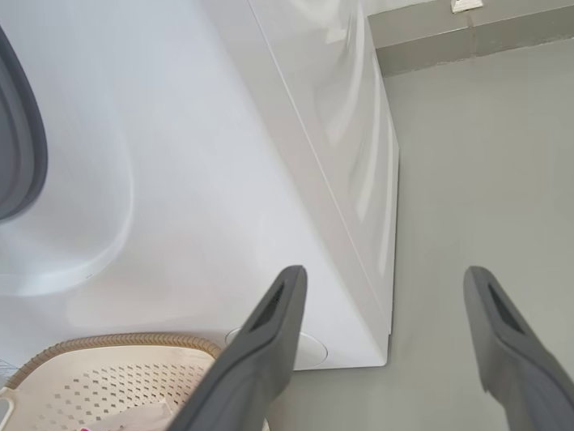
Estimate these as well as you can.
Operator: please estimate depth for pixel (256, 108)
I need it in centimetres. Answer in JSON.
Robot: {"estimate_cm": 23.9}
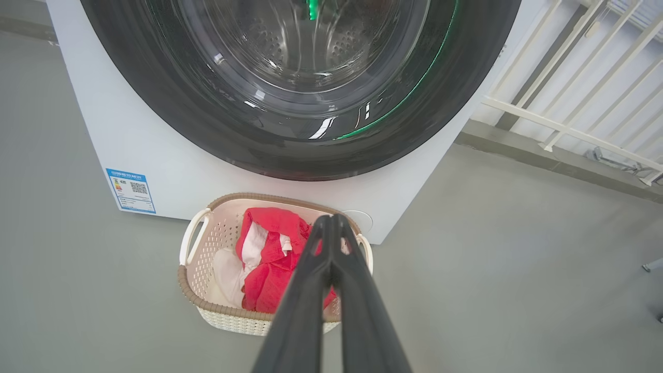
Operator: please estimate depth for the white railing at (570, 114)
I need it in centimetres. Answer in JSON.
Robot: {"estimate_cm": 141.3}
